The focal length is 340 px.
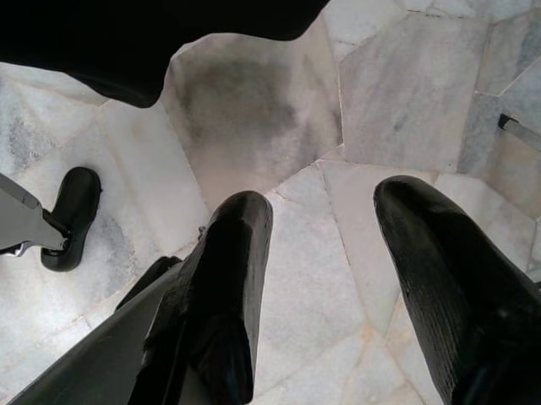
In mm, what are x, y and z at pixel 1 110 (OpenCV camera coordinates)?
(-486, -165, 614)

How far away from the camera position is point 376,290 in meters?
0.678

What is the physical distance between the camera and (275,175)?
2.148 ft

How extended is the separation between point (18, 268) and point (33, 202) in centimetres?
23.9

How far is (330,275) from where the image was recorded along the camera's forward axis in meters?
0.670

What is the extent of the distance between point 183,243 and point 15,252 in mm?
253

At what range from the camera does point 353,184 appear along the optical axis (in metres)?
0.666

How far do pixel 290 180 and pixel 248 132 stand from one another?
0.397ft

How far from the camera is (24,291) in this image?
2.055 feet

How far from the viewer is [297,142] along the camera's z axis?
2.153ft

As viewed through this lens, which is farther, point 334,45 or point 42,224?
point 334,45

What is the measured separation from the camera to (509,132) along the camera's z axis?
69.1 centimetres

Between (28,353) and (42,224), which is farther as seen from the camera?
(28,353)

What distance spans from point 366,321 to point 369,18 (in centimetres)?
59.5

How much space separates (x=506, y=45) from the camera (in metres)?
0.689

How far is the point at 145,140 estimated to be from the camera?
24.88 inches

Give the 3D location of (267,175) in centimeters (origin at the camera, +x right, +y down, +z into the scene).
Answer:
(-0.8, -4.9, 65.3)

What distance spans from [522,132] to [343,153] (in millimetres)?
326

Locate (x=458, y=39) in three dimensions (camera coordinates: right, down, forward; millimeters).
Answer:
(372, -324, 681)

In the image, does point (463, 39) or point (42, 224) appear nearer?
point (42, 224)

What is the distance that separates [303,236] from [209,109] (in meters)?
0.300
